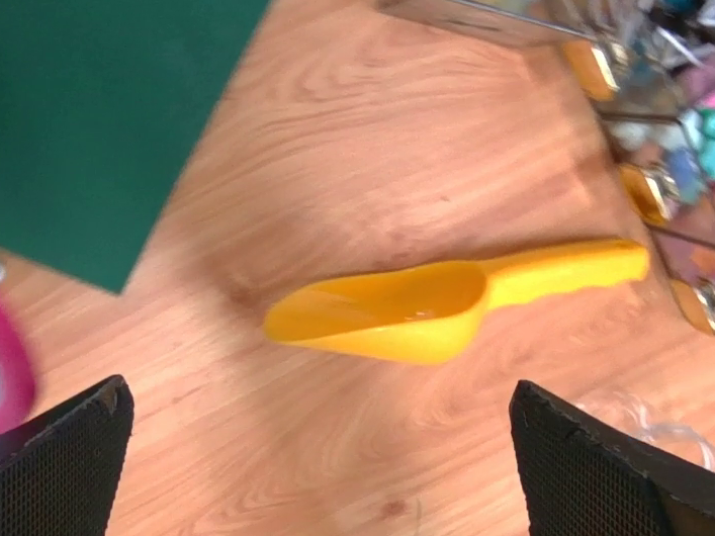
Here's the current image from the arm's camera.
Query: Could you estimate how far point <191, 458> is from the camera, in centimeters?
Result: 37.2 cm
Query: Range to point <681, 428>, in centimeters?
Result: 46.5 cm
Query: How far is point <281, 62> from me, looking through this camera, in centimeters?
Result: 33.1 cm
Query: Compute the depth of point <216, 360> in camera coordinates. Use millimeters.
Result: 361 mm
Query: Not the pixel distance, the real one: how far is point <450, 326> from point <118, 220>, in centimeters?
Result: 17.0 cm
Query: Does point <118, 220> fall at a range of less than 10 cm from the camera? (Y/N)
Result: N
